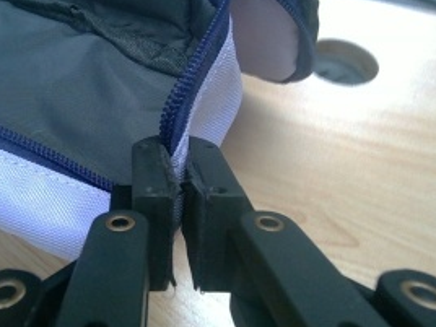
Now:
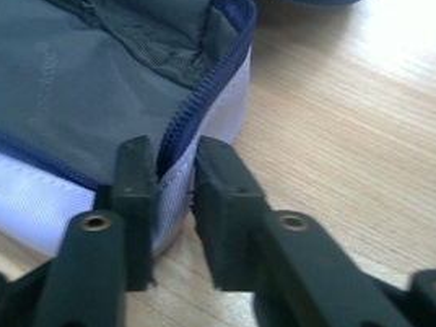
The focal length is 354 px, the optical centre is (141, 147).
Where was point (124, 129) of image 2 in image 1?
moved
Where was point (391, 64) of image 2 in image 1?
[218, 314]
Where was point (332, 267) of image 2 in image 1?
on the gripper
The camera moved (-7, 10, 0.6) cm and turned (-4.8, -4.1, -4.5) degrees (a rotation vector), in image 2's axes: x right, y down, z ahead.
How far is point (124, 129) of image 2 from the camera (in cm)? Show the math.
In image 1: it moved, so can't triangulate
Depth ≈ 12.4 cm
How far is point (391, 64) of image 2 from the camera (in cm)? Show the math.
In image 1: (218, 314)
Lens distortion: small
Without the rotation = (218, 314) rotated by (4.8, 4.1, 4.5) degrees = (230, 288)
Shift in y = 288 − 64 = 224 px
Pixels from centre = 288 − 147 = 141 px
Depth = (focal length × move down − pixels from centre × move ahead) / shift = (354 × 10 − 141 × 0.6) / 224 = (3540 − 84.6) / 224 = 3455.4 / 224 = 15.4 cm
